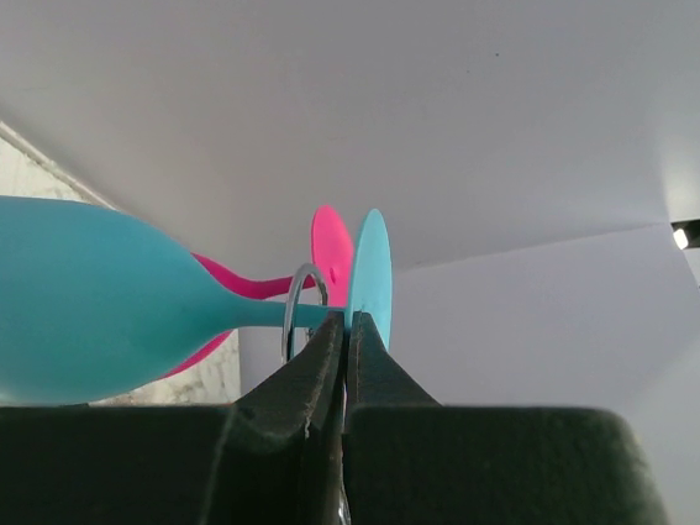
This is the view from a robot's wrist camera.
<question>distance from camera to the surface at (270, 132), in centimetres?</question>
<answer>54.8 centimetres, roughly.</answer>
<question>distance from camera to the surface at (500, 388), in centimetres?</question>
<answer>93.6 centimetres, roughly.</answer>
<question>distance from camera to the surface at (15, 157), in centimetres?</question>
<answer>50.7 centimetres, roughly.</answer>
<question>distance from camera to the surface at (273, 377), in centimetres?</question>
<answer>9.3 centimetres, roughly.</answer>
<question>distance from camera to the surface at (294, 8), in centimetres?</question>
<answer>39.4 centimetres, roughly.</answer>
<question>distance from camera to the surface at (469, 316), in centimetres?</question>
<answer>99.5 centimetres, roughly.</answer>
